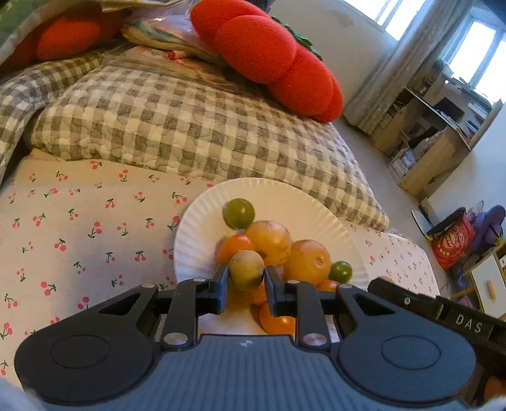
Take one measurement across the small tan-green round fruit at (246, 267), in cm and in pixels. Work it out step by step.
True size ≈ 2.7 cm
Endpoints: (246, 250), (246, 290)
Size in pixels = 290 − 250 = 40 px
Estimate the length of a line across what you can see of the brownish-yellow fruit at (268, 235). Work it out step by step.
True size ≈ 4.6 cm
Endpoints: (258, 221), (286, 261)
Size in pixels = √((286 − 258)² + (261 − 221)²) = 49 px
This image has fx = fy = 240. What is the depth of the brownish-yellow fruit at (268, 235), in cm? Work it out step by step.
Distance from the camera = focal length × true size ÷ size in pixels = 240 × 4.6 ÷ 49 = 22.5 cm
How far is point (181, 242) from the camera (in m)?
0.19
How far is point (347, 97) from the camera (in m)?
1.99
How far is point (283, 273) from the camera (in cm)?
22.5
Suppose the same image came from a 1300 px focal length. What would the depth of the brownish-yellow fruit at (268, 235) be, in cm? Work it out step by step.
Distance from the camera = focal length × true size ÷ size in pixels = 1300 × 4.6 ÷ 49 = 122.0 cm
